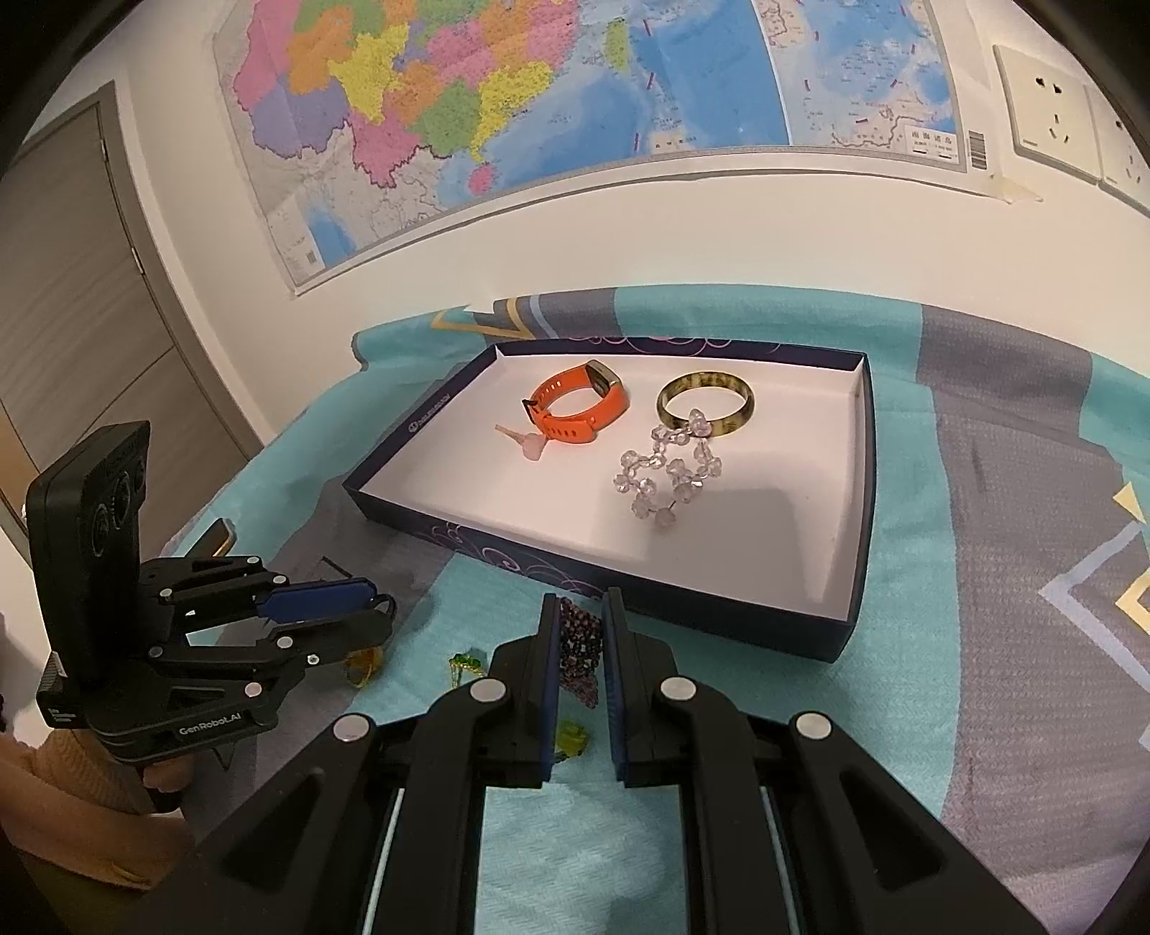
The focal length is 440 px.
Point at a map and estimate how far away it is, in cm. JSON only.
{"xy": [349, 167], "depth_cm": 37.5}
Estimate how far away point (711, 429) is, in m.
0.243
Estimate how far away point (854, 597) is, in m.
0.128
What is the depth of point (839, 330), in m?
0.269
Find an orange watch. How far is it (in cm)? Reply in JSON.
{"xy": [581, 426], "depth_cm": 26.4}
